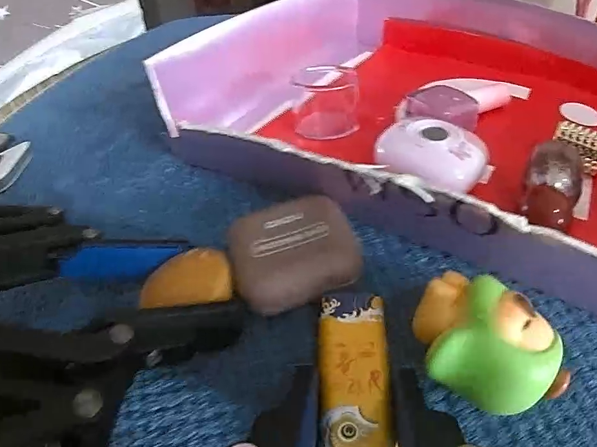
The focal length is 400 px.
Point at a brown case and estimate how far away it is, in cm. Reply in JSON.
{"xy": [297, 249], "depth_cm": 14.0}
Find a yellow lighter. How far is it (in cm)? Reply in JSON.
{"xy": [358, 433], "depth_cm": 10.6}
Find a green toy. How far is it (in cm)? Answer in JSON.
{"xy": [501, 355], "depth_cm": 9.4}
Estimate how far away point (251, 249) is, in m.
0.141
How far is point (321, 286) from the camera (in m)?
0.136
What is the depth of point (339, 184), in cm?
14.9
